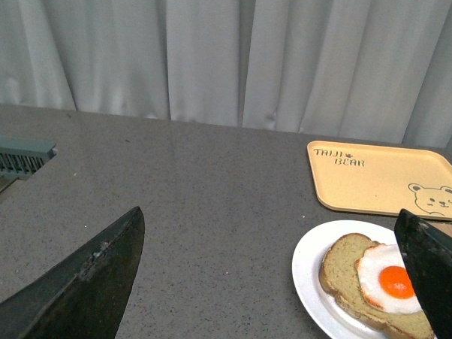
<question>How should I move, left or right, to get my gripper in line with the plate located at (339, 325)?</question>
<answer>The plate located at (339, 325)? right.</answer>
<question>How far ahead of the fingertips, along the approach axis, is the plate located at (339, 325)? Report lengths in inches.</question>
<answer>Roughly 4.6in ahead of the tips.</answer>
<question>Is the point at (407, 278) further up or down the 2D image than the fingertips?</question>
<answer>The point at (407, 278) is further down in the 2D image.</answer>
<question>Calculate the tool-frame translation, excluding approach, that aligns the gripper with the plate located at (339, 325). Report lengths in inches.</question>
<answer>Shift 4.0in to the right and 9.9in down.</answer>
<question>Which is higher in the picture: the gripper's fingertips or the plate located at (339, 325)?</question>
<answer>The gripper's fingertips are higher in the picture.</answer>
